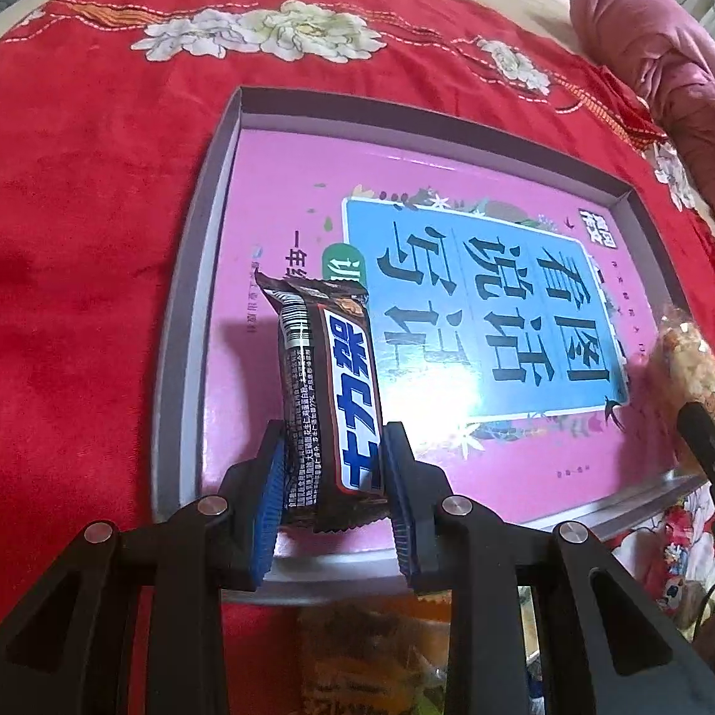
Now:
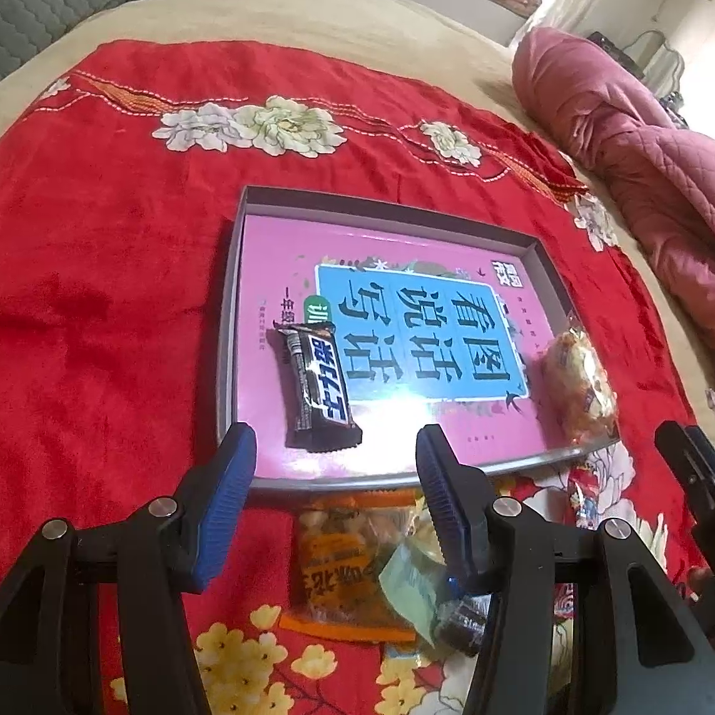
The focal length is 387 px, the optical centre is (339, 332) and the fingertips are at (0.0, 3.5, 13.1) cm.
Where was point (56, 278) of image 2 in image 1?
out of view
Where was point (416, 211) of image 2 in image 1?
[486, 130]
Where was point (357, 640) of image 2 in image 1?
out of view
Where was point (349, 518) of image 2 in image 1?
[377, 638]
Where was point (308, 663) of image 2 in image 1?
out of view
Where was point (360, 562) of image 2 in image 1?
[390, 705]
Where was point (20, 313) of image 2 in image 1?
out of view
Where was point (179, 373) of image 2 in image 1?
[125, 368]
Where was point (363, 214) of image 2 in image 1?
[412, 130]
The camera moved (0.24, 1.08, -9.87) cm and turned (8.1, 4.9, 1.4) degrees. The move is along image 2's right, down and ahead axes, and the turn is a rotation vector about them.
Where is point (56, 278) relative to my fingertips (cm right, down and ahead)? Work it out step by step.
Match in image 1: out of view, so can't triangulate
Depth by eye ≈ 21.3 cm
Right of the camera ≈ -19.5 cm
Down from the camera ≈ -3.8 cm
Offset = (right, down, depth) − fingertips = (-19.5, -3.8, 21.3) − (0.0, 3.5, 13.1) = (-19.5, -7.3, 8.2) cm
Is that point where the fingertips would close? no
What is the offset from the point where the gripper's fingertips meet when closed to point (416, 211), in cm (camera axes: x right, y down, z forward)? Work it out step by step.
Match in image 1: (486, 130)
Lens distortion: too large to triangulate
Depth by eye ≈ 32.7 cm
Right of the camera ≈ 6.9 cm
Down from the camera ≈ -10.8 cm
Offset = (right, down, depth) − fingertips = (6.9, -10.8, 32.7) − (0.0, 3.5, 13.1) = (6.9, -14.3, 19.6) cm
Is that point where the fingertips would close? no
